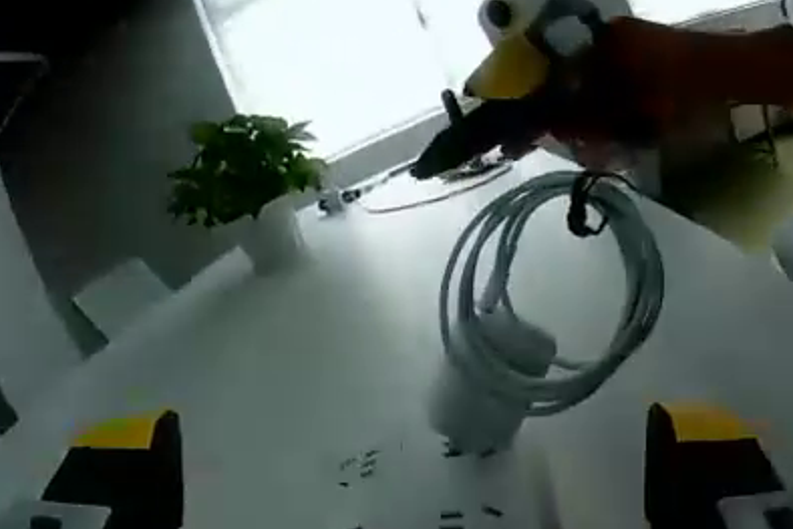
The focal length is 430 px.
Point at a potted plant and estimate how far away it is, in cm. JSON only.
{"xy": [252, 161], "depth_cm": 82.8}
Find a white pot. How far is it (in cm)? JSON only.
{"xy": [270, 238], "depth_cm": 87.2}
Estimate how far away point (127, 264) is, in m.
1.371
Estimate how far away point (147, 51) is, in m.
2.197
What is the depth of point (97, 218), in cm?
242.6
